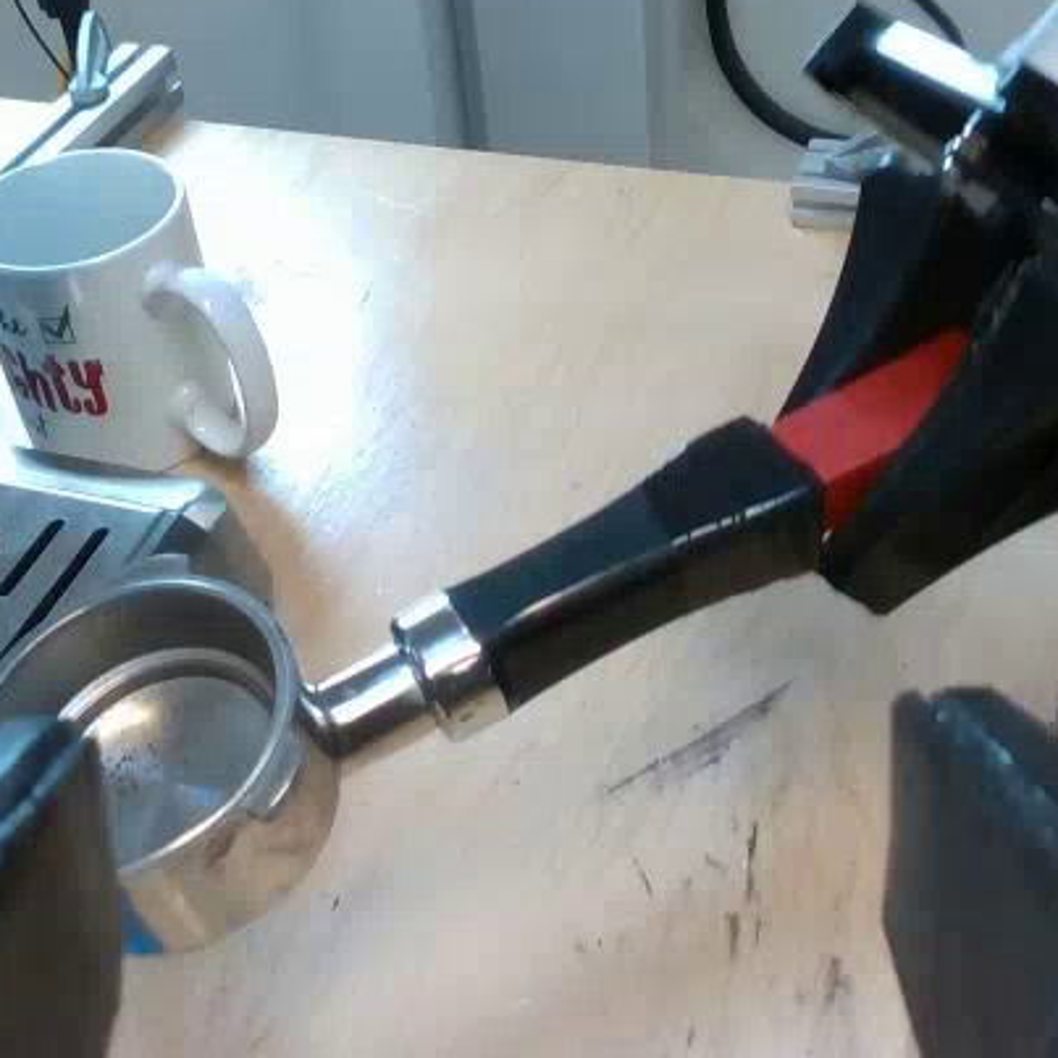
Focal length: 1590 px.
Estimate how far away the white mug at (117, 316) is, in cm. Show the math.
Physical span ≈ 12.0 cm
Endpoints: (54, 159), (176, 461)
Span in pixels = √((176 − 54)² + (461 − 159)²) = 326 px
Distance = focal length × physical span / span in pixels = 1590 × 12.0 / 326 = 58.5 cm
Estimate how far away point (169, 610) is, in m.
0.301
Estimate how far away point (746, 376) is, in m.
0.597
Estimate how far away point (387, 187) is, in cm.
73.2
